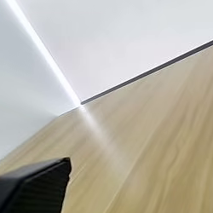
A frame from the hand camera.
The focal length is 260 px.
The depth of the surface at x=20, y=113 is 84.0 centimetres.
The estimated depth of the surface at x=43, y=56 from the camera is 94.9 centimetres.
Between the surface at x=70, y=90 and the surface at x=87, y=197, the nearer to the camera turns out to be the surface at x=87, y=197.
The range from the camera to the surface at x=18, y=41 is 90.3 centimetres.
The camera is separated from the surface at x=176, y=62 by 79.2 centimetres.
